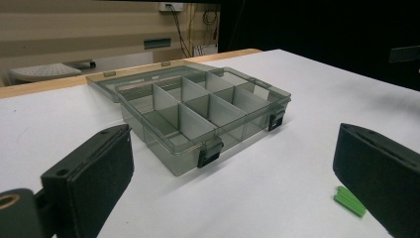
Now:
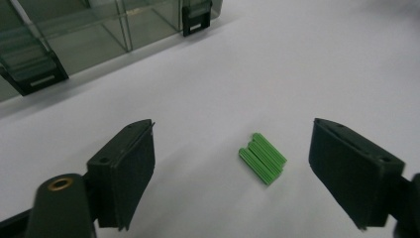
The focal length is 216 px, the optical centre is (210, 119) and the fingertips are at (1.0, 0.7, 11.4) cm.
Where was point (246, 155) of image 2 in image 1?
[340, 199]
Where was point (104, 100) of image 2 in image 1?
[240, 170]
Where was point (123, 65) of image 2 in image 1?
[240, 150]
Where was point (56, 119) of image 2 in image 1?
[220, 181]
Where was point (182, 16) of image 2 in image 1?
[270, 119]
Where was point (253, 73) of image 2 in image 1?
[319, 151]
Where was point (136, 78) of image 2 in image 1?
[251, 157]
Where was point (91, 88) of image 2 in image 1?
[230, 163]
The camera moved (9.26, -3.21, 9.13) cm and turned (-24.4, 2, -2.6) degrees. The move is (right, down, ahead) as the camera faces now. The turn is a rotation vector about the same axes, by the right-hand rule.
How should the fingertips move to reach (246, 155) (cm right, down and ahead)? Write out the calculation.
In image 1: (340, 199)
Lens distortion: small
With the camera's turn undone = (340, 199) rotated by (24.4, -2, 2.6) degrees = (321, 108)
Shift in x = 321 - 246 = 75 px
Pixels from centre = 321 - 210 = 111 px
Depth = (focal length * move right - pixels from centre * move ahead) / shift = (216 * 9.26 - 111 * 9.13) / 75 = (2000.16 - 1013.43) / 75 = 986.73 / 75 = 13.2 cm
Right of the camera = (x - centre x) * depth / focal length = (246 - 210) * 13.2 / 216 = 2.2 cm
Down from the camera = (y - centre y) * depth / focal length = (155 - 119) * 13.2 / 216 = 2.2 cm
From the fingertips = (right, down, depth) - fingertips = (2.2, 2.2, 13.2) - (1.0, 0.7, 11.4) = (1.2, 1.5, 1.8) cm
If I closed now, would that point be between the fingertips? no
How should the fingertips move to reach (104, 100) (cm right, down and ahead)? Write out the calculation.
In image 1: (240, 170)
Lens distortion: small
With the camera's turn undone = (240, 170) rotated by (24.4, -2, 2.6) degrees = (232, 78)
Shift in x = 232 - 104 = 128 px
Pixels from centre = 232 - 210 = 22 px
Depth = (focal length * move right - pixels from centre * move ahead) / shift = (216 * 9.26 - 22 * 9.13) / 128 = (2000.16 - 200.86) / 128 = 1799.3 / 128 = 14.1 cm
Right of the camera = (x - centre x) * depth / focal length = (104 - 210) * 14.1 / 216 = -6.9 cm
Down from the camera = (y - centre y) * depth / focal length = (100 - 119) * 14.1 / 216 = -1.2 cm
From the fingertips = (right, down, depth) - fingertips = (-6.9, -1.2, 14.1) - (1.0, 0.7, 11.4) = (-7.9, -1.9, 2.7) cm
If I closed now, would that point be between the fingertips? no
